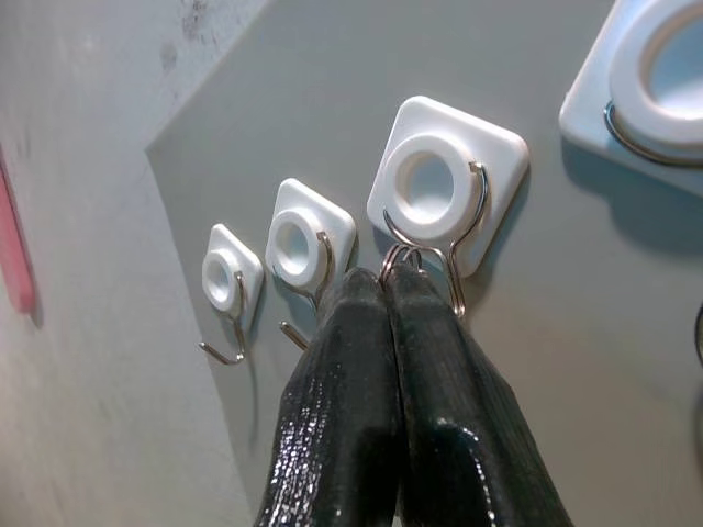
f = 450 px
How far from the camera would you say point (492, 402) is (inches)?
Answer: about 2.4 inches
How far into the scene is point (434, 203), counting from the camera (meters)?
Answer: about 0.129 meters
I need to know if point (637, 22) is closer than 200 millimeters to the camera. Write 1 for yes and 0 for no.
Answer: 1
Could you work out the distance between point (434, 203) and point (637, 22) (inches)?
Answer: about 2.4 inches
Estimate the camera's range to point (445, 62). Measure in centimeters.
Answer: about 12.5 centimeters
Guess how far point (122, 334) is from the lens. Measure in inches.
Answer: about 14.0 inches
